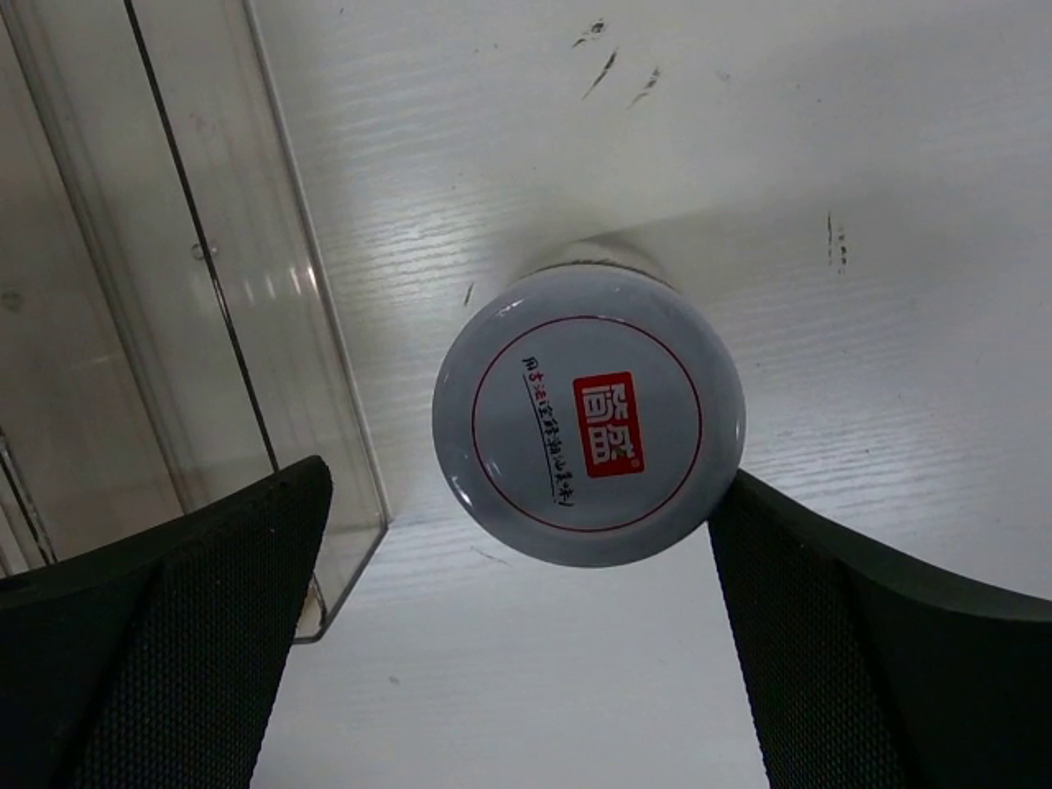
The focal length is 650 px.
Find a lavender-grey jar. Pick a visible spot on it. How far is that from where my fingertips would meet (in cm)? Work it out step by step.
Where the fingertips would meet: at (515, 472), depth ≈ 14.9 cm
Lavender-grey jar: at (589, 419), depth ≈ 12.1 cm
Forward = object depth - fingertip depth = 12.1 - 14.9 = -2.8 cm
Right of the fingertips ≈ 1.5 cm
Down from the fingertips ≈ -1.3 cm
Straight-line distance = √(forward² + right² + down²) = √((-2.8)² + 1.5² + (-1.3)²) = 3.4 cm
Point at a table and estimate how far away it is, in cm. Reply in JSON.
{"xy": [740, 163], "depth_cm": 19.5}
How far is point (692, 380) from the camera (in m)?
0.117
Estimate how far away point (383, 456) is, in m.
0.233
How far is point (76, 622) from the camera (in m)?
0.069
